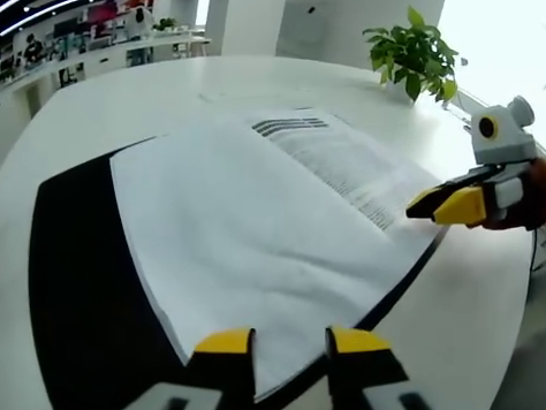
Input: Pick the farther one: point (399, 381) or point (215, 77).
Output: Point (215, 77).
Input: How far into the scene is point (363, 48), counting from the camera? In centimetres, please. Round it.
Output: About 221 centimetres.
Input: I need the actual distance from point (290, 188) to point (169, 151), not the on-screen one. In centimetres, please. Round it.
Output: About 15 centimetres.
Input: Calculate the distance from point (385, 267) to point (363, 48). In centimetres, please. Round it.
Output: About 289 centimetres.
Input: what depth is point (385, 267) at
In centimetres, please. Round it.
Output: About 17 centimetres.
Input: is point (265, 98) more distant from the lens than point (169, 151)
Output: Yes.
